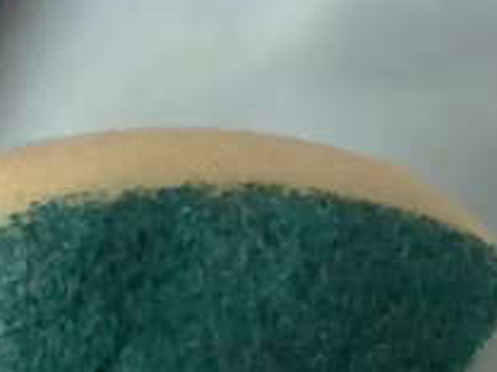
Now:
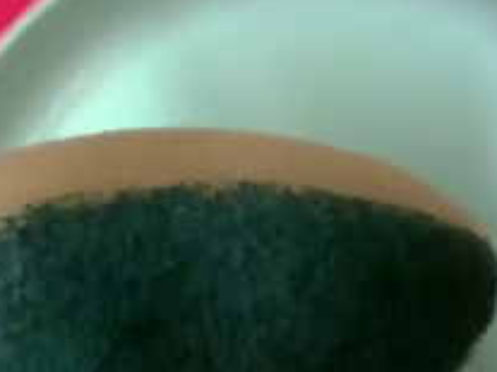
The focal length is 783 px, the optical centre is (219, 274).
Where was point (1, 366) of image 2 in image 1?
on the gripper
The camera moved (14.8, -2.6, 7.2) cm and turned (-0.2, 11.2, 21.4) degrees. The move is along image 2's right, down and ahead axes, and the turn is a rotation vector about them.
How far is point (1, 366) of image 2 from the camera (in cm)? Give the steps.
In image 1: it moves with the camera, so can't triangulate
Depth by eye ≈ 7.4 cm
